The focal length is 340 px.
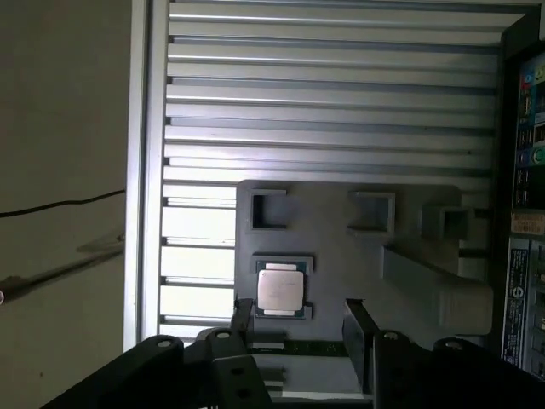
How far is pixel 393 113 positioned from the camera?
328mm

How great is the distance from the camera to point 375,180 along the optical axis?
330mm

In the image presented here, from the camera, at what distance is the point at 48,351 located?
1194mm

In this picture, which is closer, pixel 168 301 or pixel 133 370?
pixel 133 370

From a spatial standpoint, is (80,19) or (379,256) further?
(80,19)

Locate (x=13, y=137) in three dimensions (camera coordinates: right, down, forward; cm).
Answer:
(-90.2, -24.6, 115.4)

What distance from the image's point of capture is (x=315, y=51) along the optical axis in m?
0.327

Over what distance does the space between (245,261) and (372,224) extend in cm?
12.8

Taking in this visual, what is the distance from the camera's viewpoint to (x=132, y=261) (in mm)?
334

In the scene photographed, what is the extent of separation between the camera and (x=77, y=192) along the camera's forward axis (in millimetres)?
1165

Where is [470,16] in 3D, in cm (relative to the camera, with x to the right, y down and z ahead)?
(19.1, -18.6, 32.3)

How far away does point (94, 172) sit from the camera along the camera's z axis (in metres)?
1.163

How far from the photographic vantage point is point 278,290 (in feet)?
1.028

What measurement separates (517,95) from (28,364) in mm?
1569

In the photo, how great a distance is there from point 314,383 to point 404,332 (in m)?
0.103

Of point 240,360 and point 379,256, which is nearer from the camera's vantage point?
point 240,360

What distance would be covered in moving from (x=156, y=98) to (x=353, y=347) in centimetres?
29.4

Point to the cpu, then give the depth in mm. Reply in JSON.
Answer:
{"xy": [280, 289], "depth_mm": 313}
